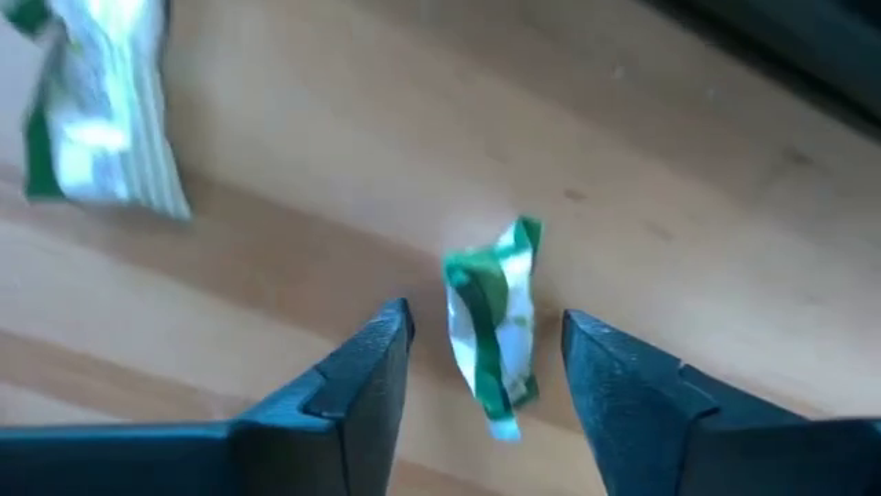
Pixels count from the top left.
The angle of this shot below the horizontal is 68 degrees.
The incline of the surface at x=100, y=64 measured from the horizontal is 6 degrees.
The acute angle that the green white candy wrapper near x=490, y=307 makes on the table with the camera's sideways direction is 87 degrees.
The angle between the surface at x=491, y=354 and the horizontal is 9 degrees.
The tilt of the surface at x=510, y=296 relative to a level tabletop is 14 degrees.
